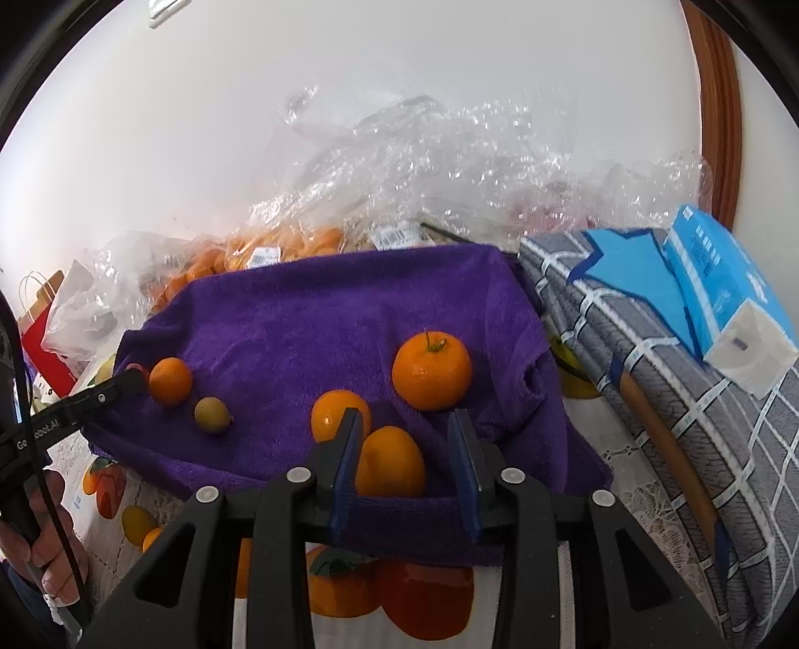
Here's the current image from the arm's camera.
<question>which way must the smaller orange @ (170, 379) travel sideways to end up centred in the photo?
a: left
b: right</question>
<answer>b</answer>
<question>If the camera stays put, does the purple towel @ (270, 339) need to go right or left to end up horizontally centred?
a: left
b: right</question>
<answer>b</answer>
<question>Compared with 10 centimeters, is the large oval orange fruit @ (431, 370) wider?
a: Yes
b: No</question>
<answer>b</answer>
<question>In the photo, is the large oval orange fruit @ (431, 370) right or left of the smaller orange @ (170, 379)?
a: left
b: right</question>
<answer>b</answer>
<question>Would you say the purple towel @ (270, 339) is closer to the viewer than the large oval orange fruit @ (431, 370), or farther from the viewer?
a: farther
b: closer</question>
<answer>a</answer>
